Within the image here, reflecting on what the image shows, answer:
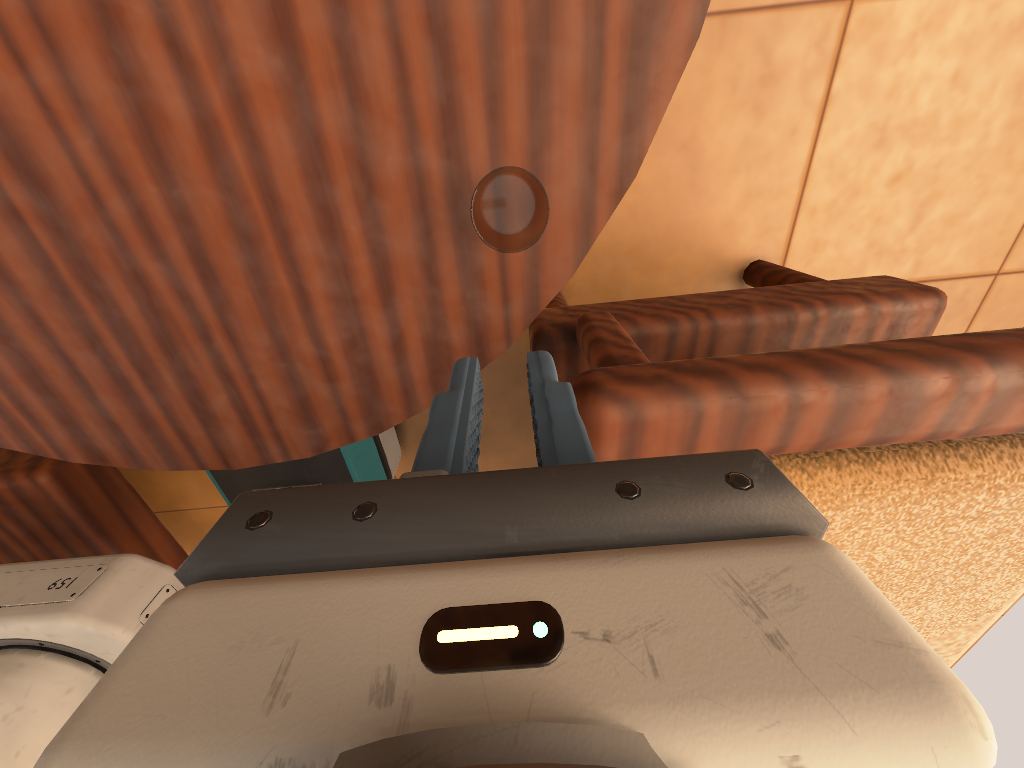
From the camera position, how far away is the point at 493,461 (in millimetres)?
1282

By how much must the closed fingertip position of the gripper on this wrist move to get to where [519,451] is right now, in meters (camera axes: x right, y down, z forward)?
(0.029, 0.236, 1.100)

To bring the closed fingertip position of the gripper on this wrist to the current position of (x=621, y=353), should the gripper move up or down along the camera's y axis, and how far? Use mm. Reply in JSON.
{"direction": "up", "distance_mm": 32}

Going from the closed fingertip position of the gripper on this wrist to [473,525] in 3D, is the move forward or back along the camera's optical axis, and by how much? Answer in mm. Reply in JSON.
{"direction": "back", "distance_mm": 98}

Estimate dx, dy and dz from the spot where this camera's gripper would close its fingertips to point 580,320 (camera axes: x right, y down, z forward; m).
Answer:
(0.109, -0.093, 0.403)

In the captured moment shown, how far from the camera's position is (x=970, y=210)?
92.6cm

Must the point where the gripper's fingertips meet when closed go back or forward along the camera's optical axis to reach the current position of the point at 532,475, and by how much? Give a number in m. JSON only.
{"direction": "back", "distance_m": 0.089}

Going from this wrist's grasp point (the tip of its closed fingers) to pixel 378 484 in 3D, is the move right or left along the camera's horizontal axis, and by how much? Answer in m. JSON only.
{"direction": "left", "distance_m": 0.025}

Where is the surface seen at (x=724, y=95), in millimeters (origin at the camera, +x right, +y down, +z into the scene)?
(460, -625, 799)

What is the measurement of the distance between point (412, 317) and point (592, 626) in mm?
474

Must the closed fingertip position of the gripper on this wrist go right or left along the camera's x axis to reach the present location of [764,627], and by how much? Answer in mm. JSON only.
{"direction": "right", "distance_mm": 35}

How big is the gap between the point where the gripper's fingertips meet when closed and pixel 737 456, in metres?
0.10

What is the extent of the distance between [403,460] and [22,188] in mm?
1002

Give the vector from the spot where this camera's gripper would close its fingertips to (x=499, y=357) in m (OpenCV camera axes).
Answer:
(-0.034, -0.074, 0.925)

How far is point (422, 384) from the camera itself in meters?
0.53

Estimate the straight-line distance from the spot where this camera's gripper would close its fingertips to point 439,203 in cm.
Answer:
33.5

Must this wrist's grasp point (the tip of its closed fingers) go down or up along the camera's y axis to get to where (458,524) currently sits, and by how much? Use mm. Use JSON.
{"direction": "down", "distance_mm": 30}

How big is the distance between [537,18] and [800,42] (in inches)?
31.12

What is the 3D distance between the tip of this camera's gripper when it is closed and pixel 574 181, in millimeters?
342

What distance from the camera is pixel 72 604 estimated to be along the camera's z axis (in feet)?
1.41
